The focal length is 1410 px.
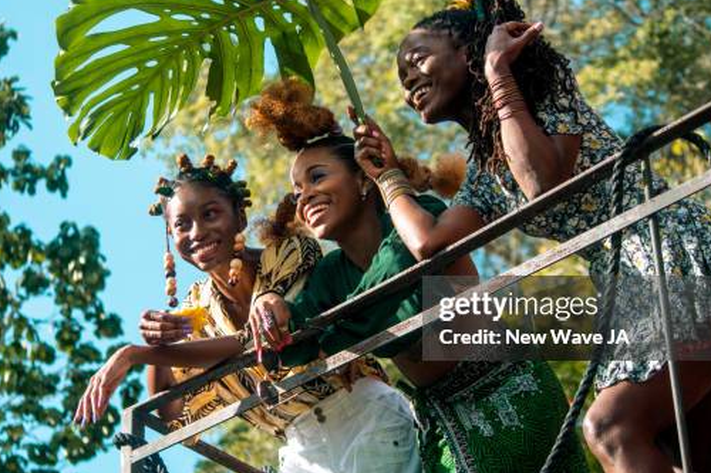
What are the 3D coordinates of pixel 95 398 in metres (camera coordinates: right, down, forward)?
(-0.78, 0.49, 4.23)

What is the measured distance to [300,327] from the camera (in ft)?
13.1

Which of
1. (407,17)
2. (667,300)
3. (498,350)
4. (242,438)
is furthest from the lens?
(407,17)

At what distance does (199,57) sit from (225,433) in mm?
8899

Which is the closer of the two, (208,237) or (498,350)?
(498,350)

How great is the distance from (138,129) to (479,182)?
4.75 feet

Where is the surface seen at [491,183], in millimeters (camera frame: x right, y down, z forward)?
(383, -149, 3973)

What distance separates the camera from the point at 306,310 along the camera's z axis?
430cm

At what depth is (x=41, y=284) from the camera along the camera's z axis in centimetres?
891

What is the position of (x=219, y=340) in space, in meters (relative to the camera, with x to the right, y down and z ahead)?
(-0.42, 0.32, 4.34)

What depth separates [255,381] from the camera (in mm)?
4612

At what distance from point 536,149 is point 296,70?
5.04 feet

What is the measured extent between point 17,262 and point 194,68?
4.36 meters

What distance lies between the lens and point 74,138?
4.75m

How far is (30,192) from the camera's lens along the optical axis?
9.20 m

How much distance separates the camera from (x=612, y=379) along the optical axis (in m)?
3.31

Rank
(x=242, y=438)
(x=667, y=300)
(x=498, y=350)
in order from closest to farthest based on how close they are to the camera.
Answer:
(x=667, y=300)
(x=498, y=350)
(x=242, y=438)

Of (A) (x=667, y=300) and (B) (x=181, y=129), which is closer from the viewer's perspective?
(A) (x=667, y=300)

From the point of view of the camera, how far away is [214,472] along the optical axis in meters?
13.6

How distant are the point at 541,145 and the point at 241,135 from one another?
12.0 metres

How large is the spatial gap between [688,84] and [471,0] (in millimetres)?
12164

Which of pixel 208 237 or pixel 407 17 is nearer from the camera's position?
pixel 208 237

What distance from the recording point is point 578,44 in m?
18.0
